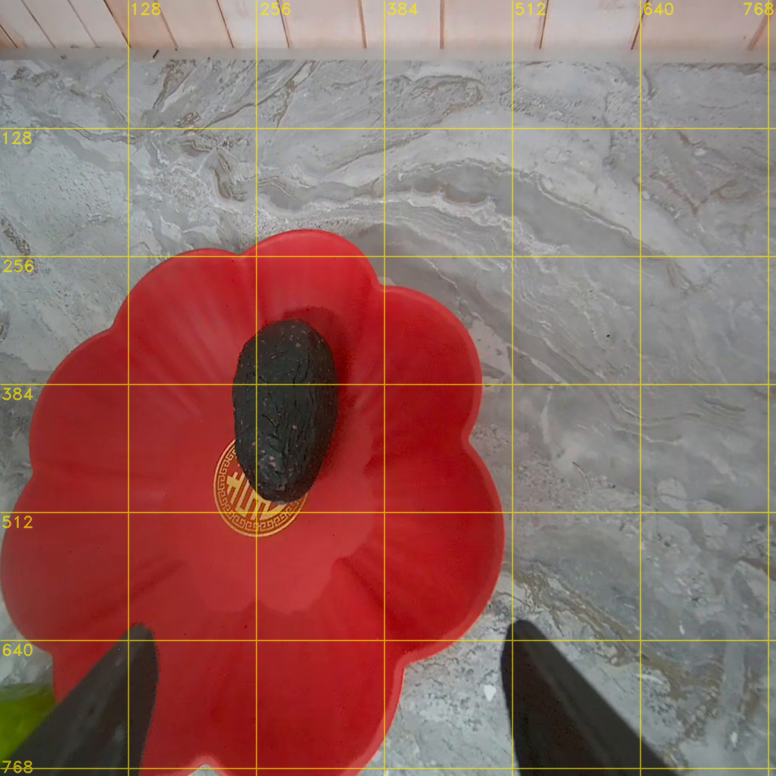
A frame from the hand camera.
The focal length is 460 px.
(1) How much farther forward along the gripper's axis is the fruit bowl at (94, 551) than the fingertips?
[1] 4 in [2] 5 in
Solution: 2
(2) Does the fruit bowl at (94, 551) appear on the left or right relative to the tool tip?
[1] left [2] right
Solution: 1
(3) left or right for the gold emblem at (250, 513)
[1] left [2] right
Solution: 1
